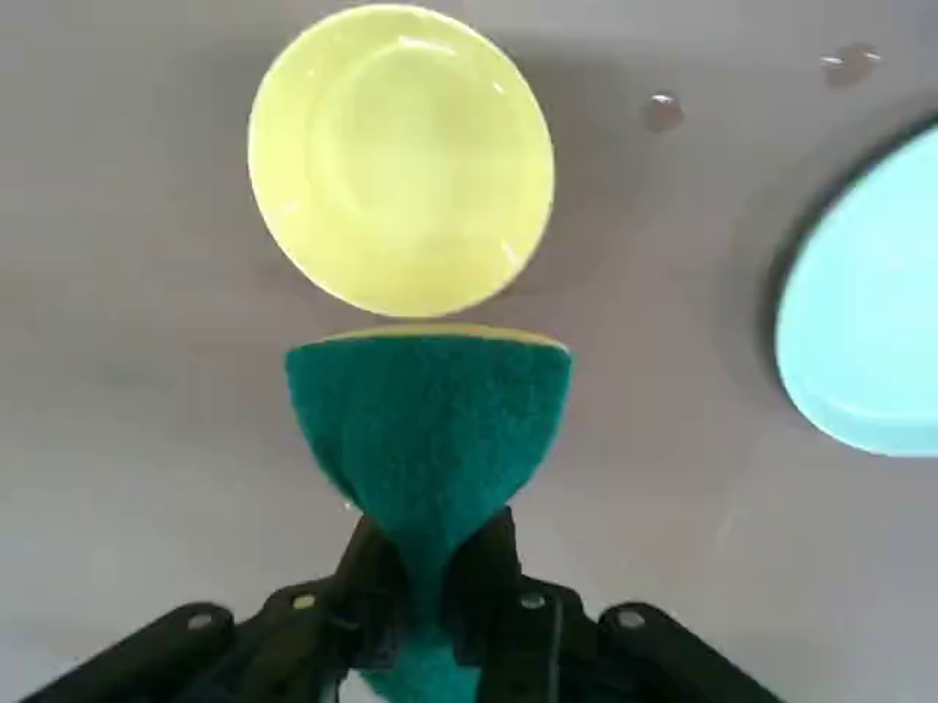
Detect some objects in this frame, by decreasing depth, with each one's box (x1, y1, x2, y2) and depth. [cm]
light blue plate: [775, 126, 938, 457], 28.7 cm
yellow bowl: [248, 6, 554, 318], 25.3 cm

